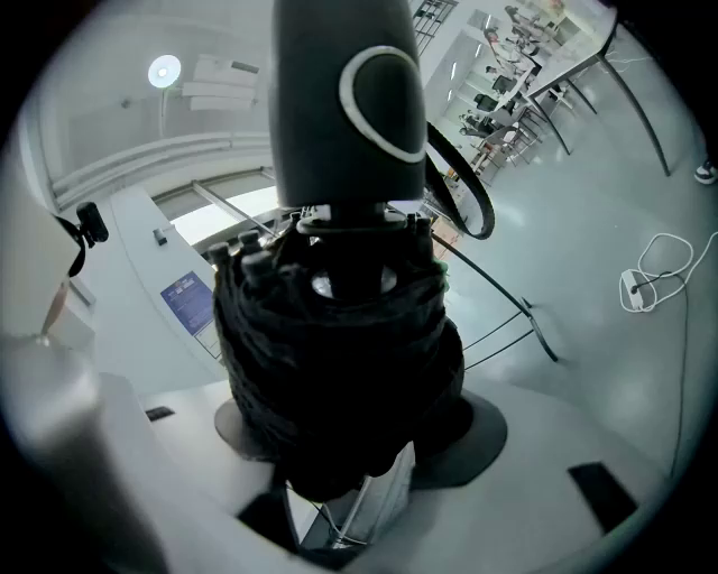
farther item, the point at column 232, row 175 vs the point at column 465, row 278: The point at column 232, row 175
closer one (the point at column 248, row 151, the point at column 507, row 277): The point at column 507, row 277
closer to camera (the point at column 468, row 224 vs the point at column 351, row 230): The point at column 351, row 230
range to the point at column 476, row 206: 8.9 ft
